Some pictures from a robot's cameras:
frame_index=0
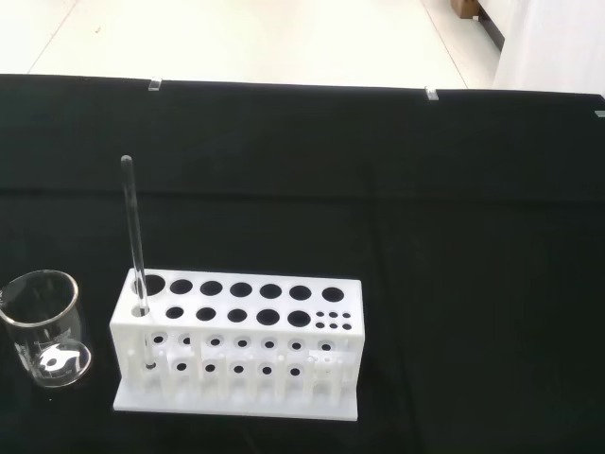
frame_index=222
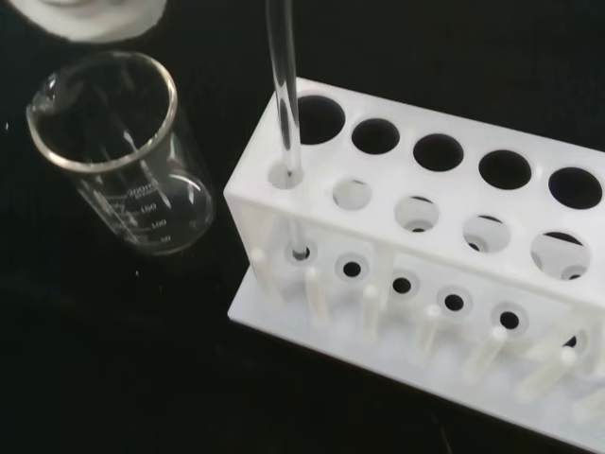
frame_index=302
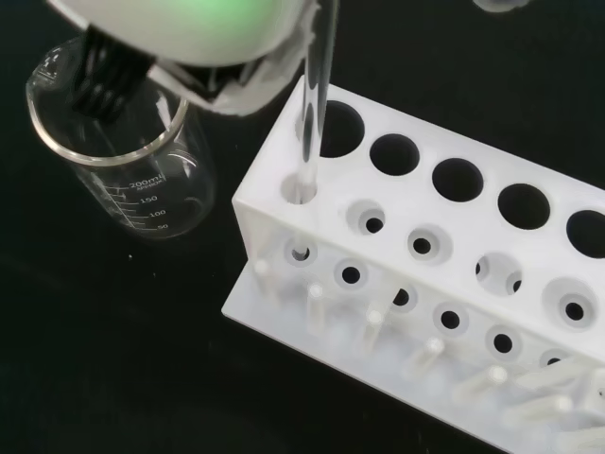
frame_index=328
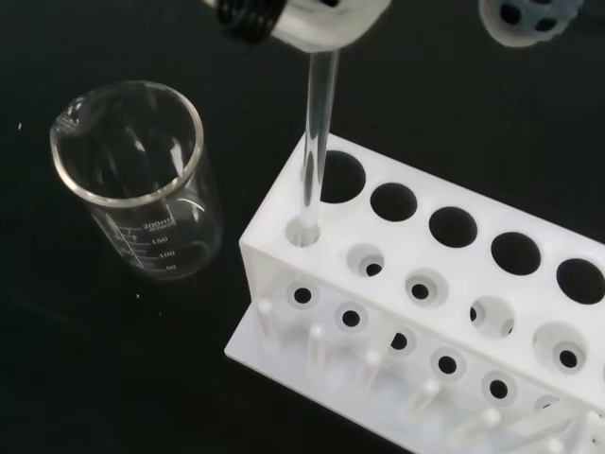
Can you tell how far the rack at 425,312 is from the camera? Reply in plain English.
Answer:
From where the picture was taken, the rack at 425,312 is about 23.7 cm away.
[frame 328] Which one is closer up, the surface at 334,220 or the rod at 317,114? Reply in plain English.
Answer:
The surface at 334,220 and the rod at 317,114 differ in depth, and the closer of them is the rod at 317,114.
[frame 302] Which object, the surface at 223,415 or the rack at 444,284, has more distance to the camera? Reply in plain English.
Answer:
From the camera's viewpoint, the farther of the surface at 223,415 and the rack at 444,284 is the surface at 223,415.
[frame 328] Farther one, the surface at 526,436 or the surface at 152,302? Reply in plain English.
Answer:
When the surface at 526,436 and the surface at 152,302 are compared by camera distance, the farther is the surface at 152,302.
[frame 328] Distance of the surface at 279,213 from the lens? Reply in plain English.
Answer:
From the lens, the surface at 279,213 is about 25.9 cm away.
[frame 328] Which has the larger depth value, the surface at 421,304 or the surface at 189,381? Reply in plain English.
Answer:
Between the surface at 421,304 and the surface at 189,381, the greater distance from the camera belongs to the surface at 189,381.
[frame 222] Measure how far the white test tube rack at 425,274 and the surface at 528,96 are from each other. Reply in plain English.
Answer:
The direct distance between the white test tube rack at 425,274 and the surface at 528,96 works out to 14.4 cm.
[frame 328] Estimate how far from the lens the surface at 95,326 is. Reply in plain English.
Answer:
Measured from the camera, the surface at 95,326 is 32.6 cm away.
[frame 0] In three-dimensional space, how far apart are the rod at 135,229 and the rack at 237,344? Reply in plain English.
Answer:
The vector from the rod at 135,229 to the rack at 237,344 has a length of 14.3 cm.
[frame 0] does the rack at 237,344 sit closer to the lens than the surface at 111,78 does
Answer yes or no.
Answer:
Yes
